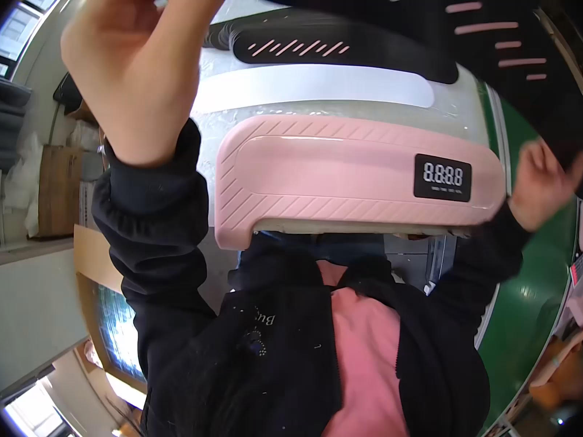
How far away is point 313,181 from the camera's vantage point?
0.27 metres

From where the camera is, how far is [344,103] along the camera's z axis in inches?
12.18

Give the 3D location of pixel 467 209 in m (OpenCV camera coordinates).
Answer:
(0.269, -0.014, 0.267)

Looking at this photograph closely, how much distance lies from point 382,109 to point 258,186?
0.757 feet

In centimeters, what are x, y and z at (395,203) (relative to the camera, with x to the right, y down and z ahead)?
(13.4, -2.0, 26.9)

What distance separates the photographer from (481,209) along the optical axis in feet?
0.88

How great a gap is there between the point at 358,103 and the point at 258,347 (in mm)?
358

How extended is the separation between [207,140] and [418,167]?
12.32 inches

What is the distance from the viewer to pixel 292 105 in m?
0.31

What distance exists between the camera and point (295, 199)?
10.83 inches

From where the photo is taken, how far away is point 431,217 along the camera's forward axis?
0.27 metres

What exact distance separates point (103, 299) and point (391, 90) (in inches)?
53.76

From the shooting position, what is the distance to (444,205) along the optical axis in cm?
26.7

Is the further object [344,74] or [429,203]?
[344,74]

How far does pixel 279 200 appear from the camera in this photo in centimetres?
27.6

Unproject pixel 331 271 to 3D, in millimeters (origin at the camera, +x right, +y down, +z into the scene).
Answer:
(78, 104, 424)

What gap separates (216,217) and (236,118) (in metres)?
0.15

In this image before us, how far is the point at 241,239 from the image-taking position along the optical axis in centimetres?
29.0

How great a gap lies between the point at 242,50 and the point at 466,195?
1.382 feet
